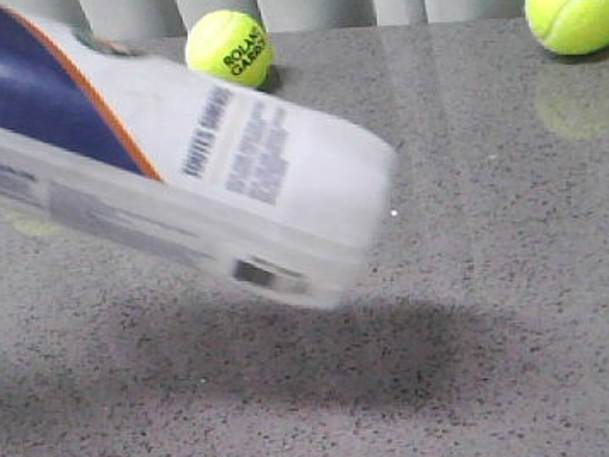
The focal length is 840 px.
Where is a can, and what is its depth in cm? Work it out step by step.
Position in the image: (101, 150)
Endpoints: (61, 222), (118, 55)
Apparent size = sqrt((118 - 61)**2 + (222 - 55)**2) = 176 px
True size ~ 6.4 cm
Depth = focal length * true size / apparent size = 840 * 6.4 / 176 = 30.5 cm
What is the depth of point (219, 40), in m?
0.640
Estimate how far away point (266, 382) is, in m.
0.414
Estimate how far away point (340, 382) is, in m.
0.399
